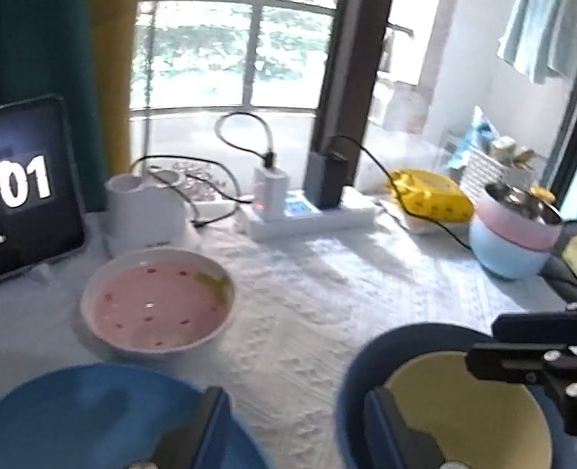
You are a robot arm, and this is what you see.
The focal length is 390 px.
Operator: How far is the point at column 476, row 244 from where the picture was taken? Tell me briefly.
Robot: Depth: 46.1 cm.
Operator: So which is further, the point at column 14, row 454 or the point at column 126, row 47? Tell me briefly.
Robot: The point at column 126, row 47, by depth.
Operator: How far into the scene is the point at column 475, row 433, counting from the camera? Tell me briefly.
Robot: I'd estimate 21.7 cm.
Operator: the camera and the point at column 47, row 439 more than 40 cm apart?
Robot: no
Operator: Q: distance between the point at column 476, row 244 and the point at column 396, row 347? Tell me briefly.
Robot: I get 29.4 cm.
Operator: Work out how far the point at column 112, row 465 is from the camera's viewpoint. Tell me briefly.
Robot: 19.0 cm from the camera.
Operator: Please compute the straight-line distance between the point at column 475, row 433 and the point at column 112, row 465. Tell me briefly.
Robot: Looks like 24.1 cm.
